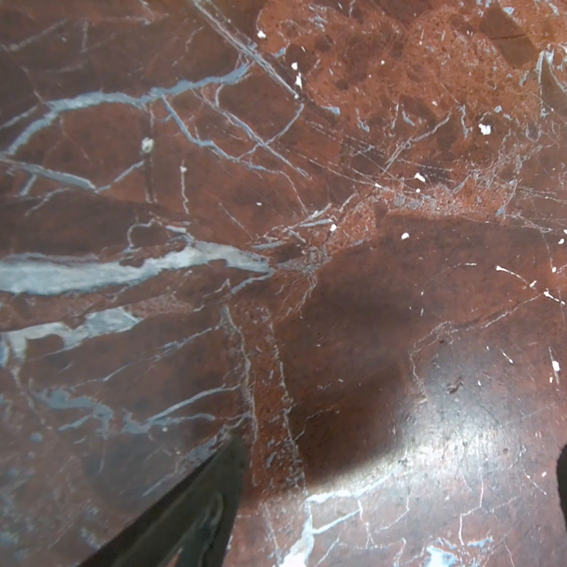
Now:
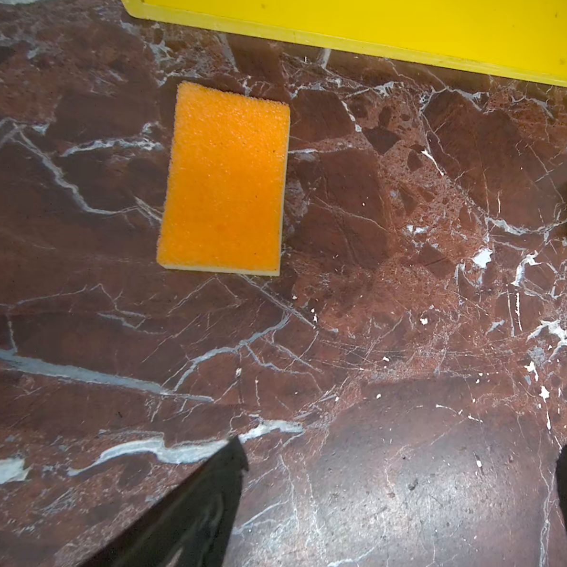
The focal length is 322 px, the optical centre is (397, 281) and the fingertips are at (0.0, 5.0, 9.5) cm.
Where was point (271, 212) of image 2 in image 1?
out of view
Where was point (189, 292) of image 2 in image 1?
out of view
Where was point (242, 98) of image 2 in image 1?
out of view
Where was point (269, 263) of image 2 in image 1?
out of view
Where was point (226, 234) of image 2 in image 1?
out of view
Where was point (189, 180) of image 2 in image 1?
out of view
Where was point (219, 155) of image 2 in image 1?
out of view
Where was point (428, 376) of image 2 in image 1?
[486, 218]
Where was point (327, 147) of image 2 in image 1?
out of view
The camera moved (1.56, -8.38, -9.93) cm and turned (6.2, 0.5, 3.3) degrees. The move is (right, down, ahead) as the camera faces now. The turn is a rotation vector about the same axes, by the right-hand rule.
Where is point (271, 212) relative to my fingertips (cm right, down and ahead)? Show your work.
Match in image 1: out of view, so can't triangulate
Depth ≈ 21.9 cm
Right of the camera ≈ -8.6 cm
Down from the camera ≈ -4.4 cm
Offset = (right, down, depth) - fingertips = (-8.6, -4.4, 21.9) - (0.0, 5.0, 9.5) = (-8.6, -9.4, 12.4) cm
Between the fingers? no
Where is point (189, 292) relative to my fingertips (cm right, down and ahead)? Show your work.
Match in image 1: out of view, so can't triangulate
Depth ≈ 21.3 cm
Right of the camera = (x - centre x) * depth / focal length = (189 - 397) * 21.3 / 322 = -13.8 cm
Down from the camera = (y - centre y) * depth / focal length = (292 - 281) * 21.3 / 322 = 0.7 cm
Offset = (right, down, depth) - fingertips = (-13.8, 0.7, 21.3) - (0.0, 5.0, 9.5) = (-13.8, -4.3, 11.8) cm
Between the fingers? no
